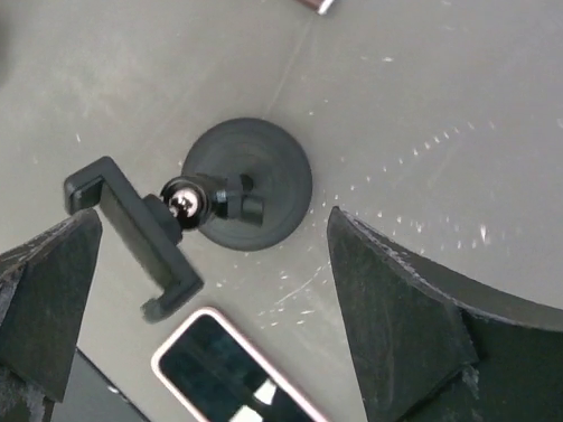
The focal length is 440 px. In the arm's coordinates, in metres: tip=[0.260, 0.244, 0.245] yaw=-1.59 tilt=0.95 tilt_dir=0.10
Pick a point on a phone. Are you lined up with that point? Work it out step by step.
Phone: at (208, 366)
Spot straight below the gripper: (237, 208)
Offset right in the picture ~ -0.041 m
Offset up in the picture ~ -0.141 m
Picture right, in the arm's axes = (cos(yaw), sin(yaw)) = (cos(-1.59), sin(-1.59)) = (-0.019, -1.000)
Picture up, in the arm's axes = (-sin(yaw), cos(yaw)) = (1.000, -0.019)
Move = offset right * picture right + offset up * picture up = -0.041 * (-0.019, -1.000) + (-0.141) * (1.000, -0.019) = (-0.140, 0.044) m
New position = tip + move = (0.260, 0.244) + (-0.140, 0.044) = (0.120, 0.288) m
Length of the move = sqrt((-0.140)**2 + 0.044**2) = 0.147 m
Lined up (within 0.02 m)? 0.147 >= 0.02, so no
